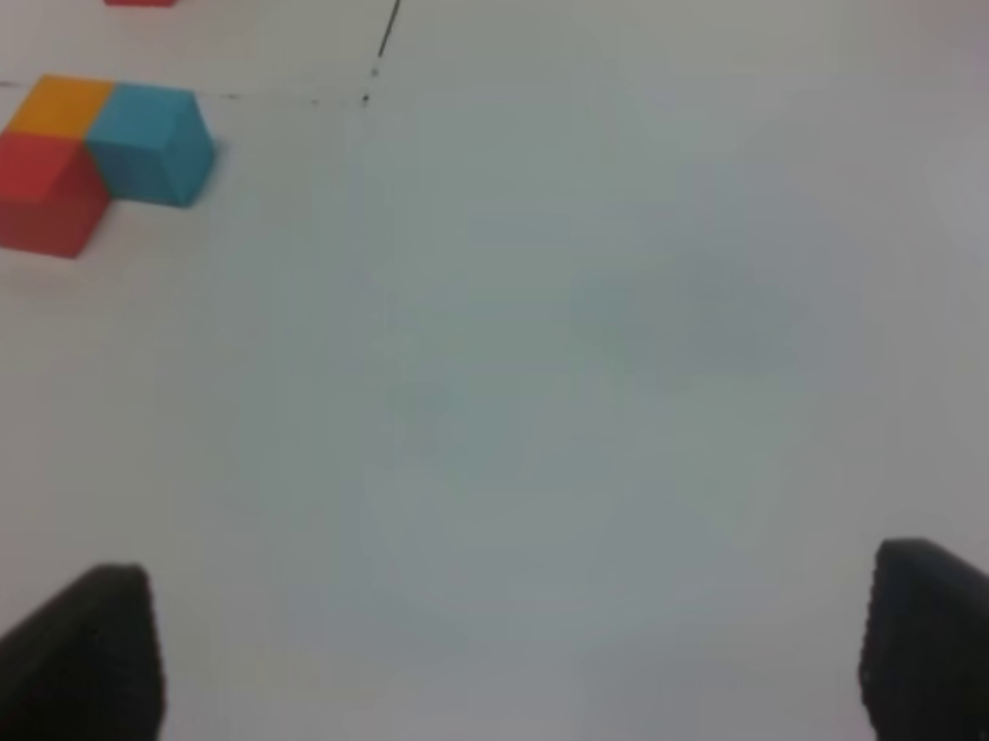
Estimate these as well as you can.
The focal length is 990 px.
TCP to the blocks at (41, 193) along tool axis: 331 mm
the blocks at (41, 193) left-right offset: left by 176 mm
